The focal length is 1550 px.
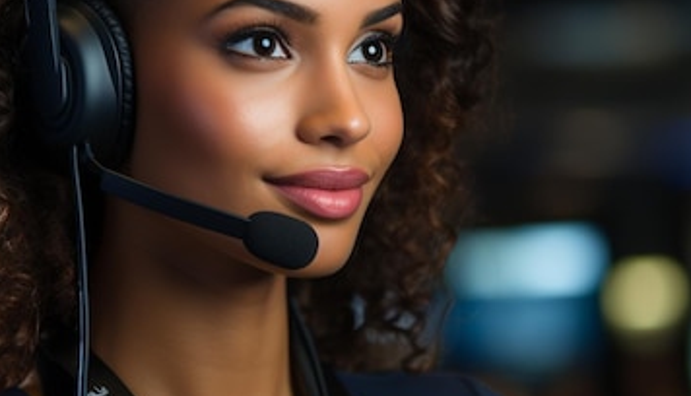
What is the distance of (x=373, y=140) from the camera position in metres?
1.24

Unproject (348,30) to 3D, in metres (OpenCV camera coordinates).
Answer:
(0.00, -0.13, 1.22)

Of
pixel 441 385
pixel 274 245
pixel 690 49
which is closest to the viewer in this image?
pixel 274 245

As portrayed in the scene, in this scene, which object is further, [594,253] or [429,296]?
[594,253]

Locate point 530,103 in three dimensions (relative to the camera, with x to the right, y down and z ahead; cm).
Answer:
(45, -23, 374)

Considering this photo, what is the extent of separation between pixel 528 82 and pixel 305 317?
2.26m

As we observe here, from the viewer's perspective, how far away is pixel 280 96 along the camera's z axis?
119cm

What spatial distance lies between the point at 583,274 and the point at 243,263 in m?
2.55

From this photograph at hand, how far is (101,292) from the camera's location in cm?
132

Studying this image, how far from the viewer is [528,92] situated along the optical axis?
3.74m

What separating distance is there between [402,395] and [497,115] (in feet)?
1.29

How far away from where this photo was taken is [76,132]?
3.83 ft

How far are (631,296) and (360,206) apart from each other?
249 centimetres

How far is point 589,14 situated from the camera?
359 centimetres

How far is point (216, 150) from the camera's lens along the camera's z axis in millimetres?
1177

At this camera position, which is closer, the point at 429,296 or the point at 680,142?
the point at 429,296

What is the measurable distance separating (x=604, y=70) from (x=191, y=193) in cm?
264

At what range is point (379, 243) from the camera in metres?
1.56

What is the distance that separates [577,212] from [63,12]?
2664 millimetres

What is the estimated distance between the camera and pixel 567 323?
3.69 metres

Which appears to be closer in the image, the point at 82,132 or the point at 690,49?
the point at 82,132

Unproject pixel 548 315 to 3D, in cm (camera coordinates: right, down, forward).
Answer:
(48, 28, 368)

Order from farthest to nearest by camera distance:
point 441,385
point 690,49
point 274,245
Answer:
point 690,49
point 441,385
point 274,245
